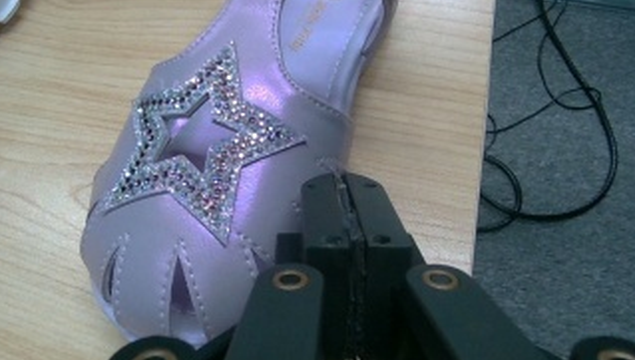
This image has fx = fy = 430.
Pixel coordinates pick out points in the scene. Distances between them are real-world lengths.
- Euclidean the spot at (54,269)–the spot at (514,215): 32.6 inches
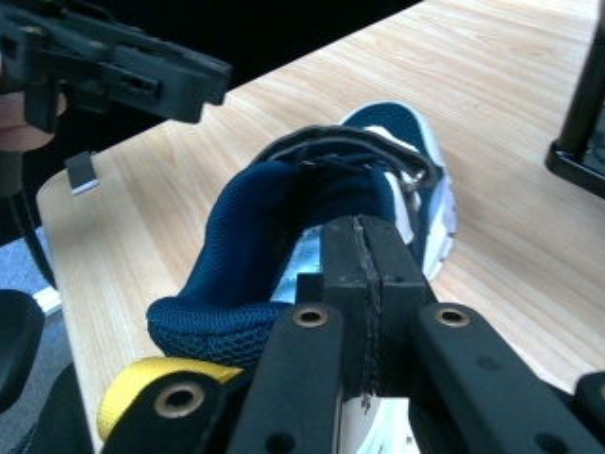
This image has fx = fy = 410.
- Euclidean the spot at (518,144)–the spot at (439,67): 4.7 inches
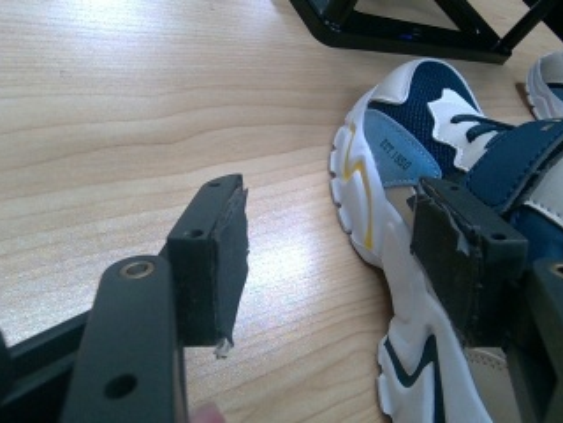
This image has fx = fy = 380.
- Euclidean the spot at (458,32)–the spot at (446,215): 13.7 inches
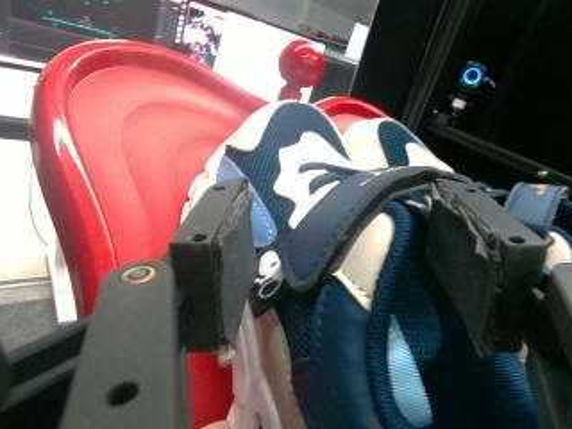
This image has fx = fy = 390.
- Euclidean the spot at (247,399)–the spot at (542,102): 55.4 inches
